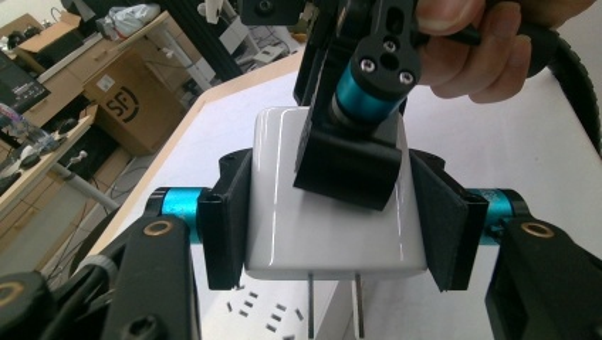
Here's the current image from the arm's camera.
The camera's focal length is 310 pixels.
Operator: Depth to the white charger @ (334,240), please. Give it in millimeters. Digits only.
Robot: 88
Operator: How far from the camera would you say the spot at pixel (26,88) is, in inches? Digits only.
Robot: 62.8
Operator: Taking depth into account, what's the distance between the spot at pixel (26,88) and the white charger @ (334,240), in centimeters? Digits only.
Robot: 213.4
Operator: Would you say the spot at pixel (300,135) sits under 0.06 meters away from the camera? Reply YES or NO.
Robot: NO
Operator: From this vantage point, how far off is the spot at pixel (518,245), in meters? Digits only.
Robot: 0.064
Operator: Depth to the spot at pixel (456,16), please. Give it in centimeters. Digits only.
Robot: 11.2
